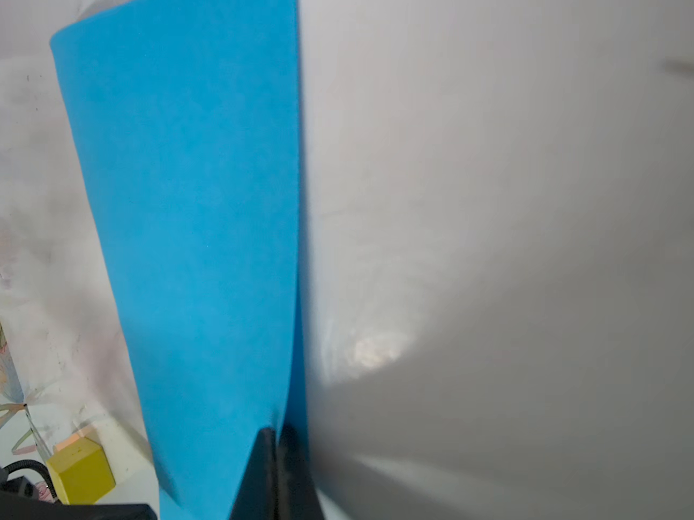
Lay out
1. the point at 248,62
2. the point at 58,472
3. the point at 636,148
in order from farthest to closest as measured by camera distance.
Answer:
1. the point at 58,472
2. the point at 248,62
3. the point at 636,148

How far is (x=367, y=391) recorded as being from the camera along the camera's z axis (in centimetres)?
7.6

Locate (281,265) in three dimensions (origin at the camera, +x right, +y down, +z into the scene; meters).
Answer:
(-0.015, 0.001, 0.078)

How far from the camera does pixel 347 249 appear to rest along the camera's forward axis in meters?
0.068

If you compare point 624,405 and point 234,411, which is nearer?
point 624,405

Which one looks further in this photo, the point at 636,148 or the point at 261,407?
the point at 261,407

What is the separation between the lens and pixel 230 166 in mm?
78

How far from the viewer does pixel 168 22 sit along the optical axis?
74 millimetres

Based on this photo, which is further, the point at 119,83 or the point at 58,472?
the point at 58,472

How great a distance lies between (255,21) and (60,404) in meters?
0.395

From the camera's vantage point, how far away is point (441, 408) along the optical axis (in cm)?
6.7

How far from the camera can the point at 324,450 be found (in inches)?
3.52

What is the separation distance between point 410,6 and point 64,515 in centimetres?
19.2

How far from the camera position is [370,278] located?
67 mm

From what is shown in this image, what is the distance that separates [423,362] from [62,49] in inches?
5.80

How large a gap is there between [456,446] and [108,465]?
27.5cm

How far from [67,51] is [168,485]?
181mm

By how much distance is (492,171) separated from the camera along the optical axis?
51mm

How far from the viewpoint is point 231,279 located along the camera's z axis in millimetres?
90

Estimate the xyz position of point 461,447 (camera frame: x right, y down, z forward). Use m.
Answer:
(0.018, 0.030, 0.068)

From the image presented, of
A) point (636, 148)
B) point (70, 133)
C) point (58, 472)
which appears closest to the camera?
point (636, 148)

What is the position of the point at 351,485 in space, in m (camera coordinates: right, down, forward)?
(0.000, 0.049, 0.087)

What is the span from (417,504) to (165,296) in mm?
89
